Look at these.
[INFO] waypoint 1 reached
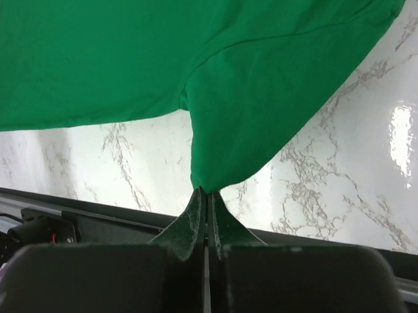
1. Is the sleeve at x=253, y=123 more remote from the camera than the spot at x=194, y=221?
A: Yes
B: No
A
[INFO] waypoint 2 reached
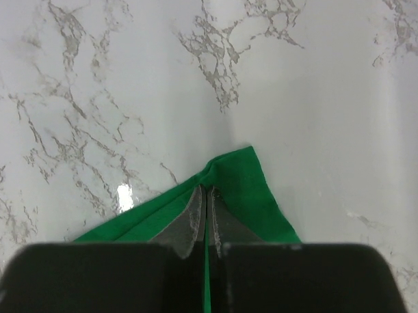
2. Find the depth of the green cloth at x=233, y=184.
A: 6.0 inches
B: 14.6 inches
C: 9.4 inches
A
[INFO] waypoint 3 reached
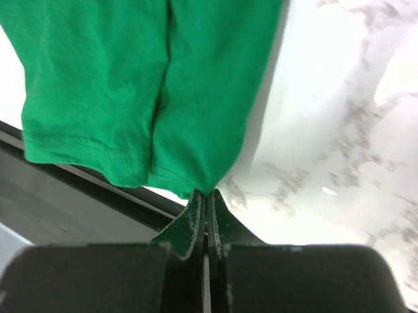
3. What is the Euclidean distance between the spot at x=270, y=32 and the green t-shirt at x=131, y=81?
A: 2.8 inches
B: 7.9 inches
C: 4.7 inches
A
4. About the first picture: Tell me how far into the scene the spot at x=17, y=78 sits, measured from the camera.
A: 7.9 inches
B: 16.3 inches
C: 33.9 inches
B
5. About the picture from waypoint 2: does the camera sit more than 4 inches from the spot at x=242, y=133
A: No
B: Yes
B
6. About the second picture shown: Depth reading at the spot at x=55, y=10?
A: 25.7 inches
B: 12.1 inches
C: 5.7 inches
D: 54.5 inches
C
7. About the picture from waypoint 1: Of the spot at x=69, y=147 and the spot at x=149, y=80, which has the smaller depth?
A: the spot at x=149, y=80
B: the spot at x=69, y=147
A
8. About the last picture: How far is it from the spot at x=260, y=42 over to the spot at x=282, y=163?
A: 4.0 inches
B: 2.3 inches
B
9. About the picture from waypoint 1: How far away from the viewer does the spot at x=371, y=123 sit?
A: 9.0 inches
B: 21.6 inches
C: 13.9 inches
A
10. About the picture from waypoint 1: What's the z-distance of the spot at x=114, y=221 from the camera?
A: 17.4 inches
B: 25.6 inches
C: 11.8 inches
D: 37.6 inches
A
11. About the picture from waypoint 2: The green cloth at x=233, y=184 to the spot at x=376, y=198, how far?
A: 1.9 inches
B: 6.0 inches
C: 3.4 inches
C
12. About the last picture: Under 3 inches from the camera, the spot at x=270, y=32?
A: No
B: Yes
A
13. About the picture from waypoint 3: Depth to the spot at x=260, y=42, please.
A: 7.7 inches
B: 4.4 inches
B
